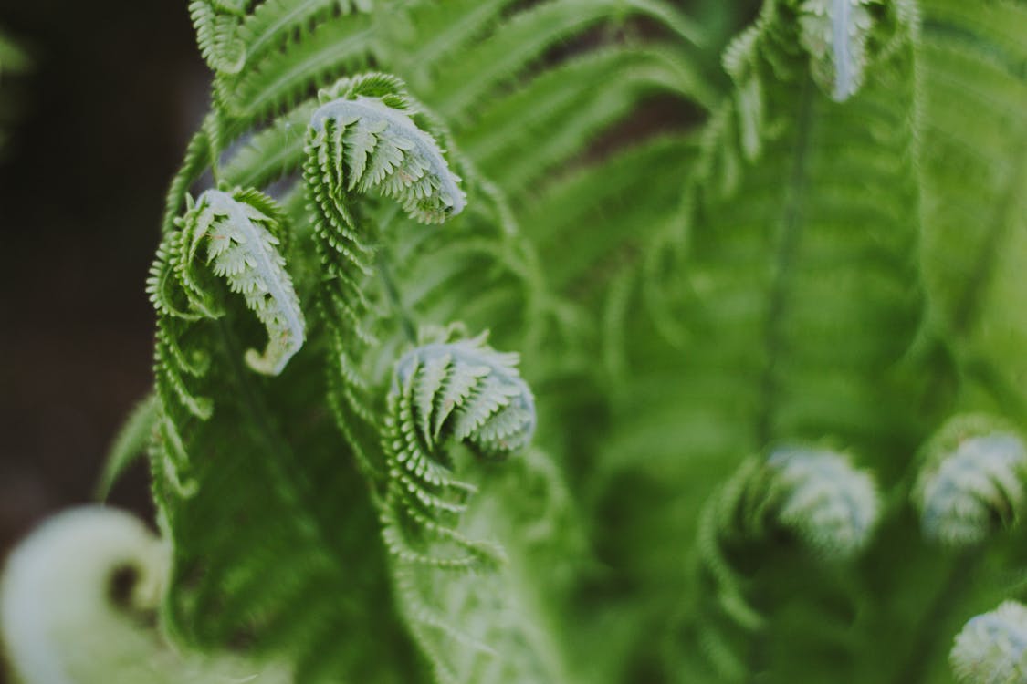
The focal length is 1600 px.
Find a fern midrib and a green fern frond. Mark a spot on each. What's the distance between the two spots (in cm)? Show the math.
Fern midrib: pixel (787, 262), depth ≈ 63.4 cm
Green fern frond: pixel (243, 268), depth ≈ 44.4 cm
Offset in the image plane ≈ 18.4 cm
Depth offset = 63.4 − 44.4 = 19.0 cm
Straight-line distance = √(offset in the image plane² + depth offset²) = √(18.4² + 19.0²) = 26.4 cm
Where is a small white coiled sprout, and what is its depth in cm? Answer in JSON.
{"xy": [824, 500], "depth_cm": 56.7}
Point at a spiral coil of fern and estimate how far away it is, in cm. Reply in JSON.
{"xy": [347, 253], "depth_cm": 46.6}
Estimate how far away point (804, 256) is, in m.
0.642
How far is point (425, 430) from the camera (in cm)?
47.4
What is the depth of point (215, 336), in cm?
49.6
